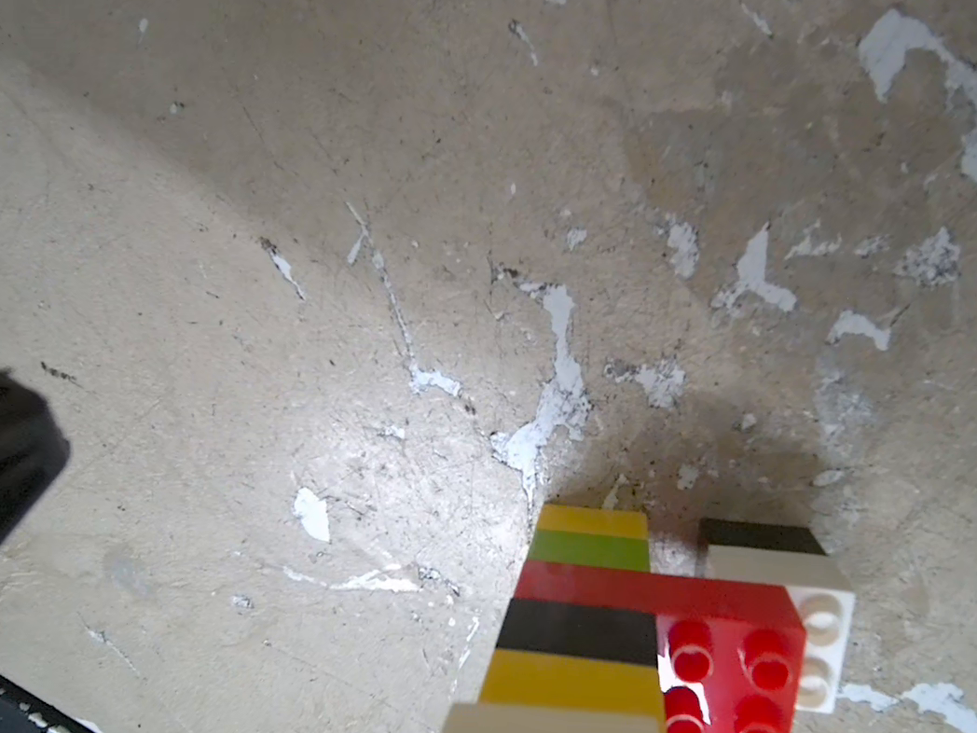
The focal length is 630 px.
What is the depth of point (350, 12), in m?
0.165
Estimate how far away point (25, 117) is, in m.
0.184
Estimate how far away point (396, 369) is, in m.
0.189
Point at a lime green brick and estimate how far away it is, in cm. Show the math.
Pixel: (558, 546)
Edges: (532, 544), (648, 555)
Size in pixels = √((648 − 532)² + (555 − 544)²) = 117 px
True size ≈ 3.0 cm
Depth = focal length × true size ÷ size in pixels = 630 × 3.0 ÷ 117 = 16.2 cm
